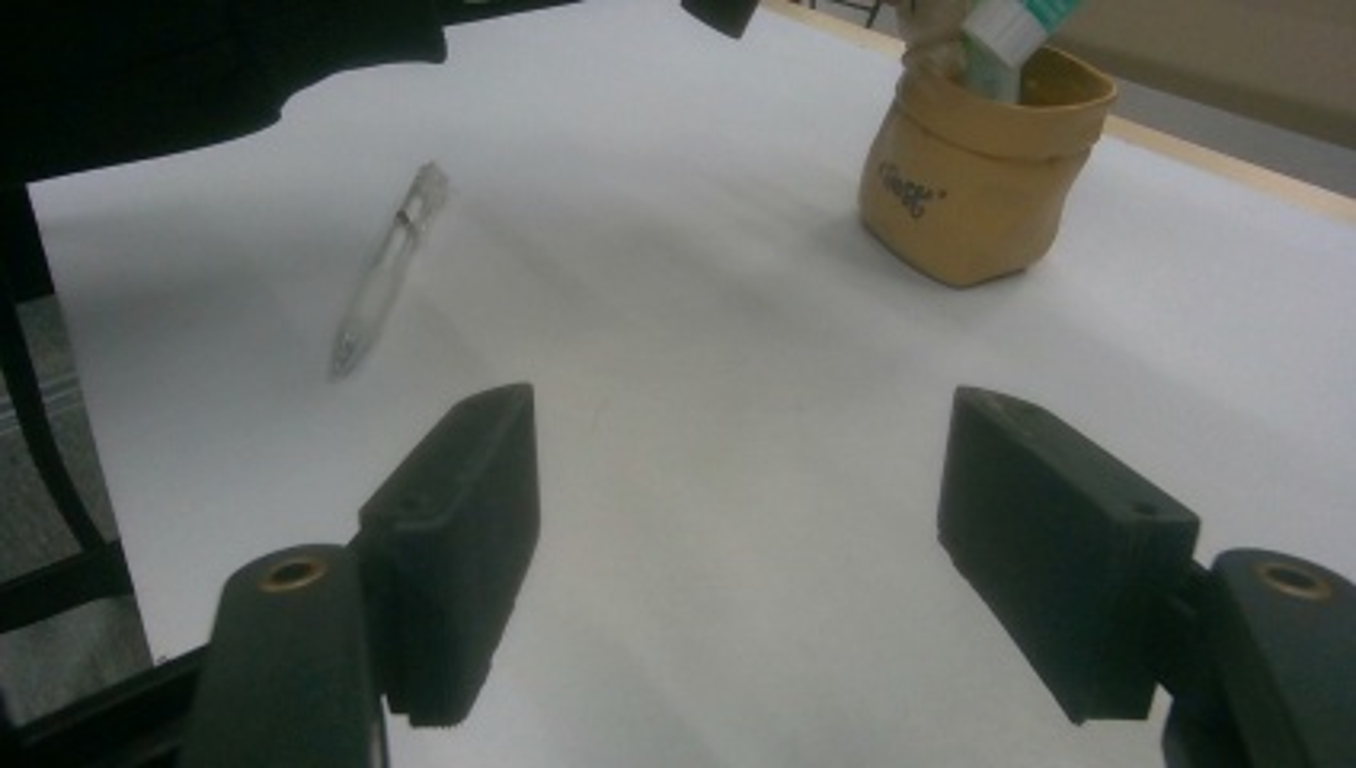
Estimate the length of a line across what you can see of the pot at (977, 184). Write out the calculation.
True size ≈ 7.5 cm
Edges: (888, 115), (1065, 195)
Size in pixels = √((1065 - 888)² + (195 - 115)²) = 194 px
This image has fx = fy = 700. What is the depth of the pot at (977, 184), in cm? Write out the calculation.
Distance from the camera = focal length × true size / size in pixels = 700 × 7.5 / 194 = 27.1 cm
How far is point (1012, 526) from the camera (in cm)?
8.4
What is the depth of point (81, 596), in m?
0.363
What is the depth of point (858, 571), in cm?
19.0
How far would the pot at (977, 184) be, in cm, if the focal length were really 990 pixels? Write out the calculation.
Distance from the camera = focal length × true size / size in pixels = 990 × 7.5 / 194 = 38.3 cm
